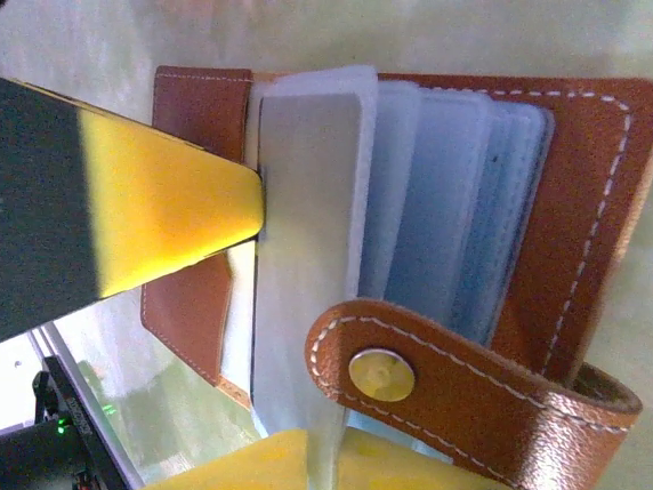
### Report the horizontal and vertical correction that brings the gripper in line with the outermost sleeve near (299, 229). Use metres. Number only. Use signs: + is right and up.
(-0.004, 0.042)

### If the hand keeps moving straight where it points, how far until the fingertips are level with the outermost sleeve near (299, 229), in metres? Number only.
0.020

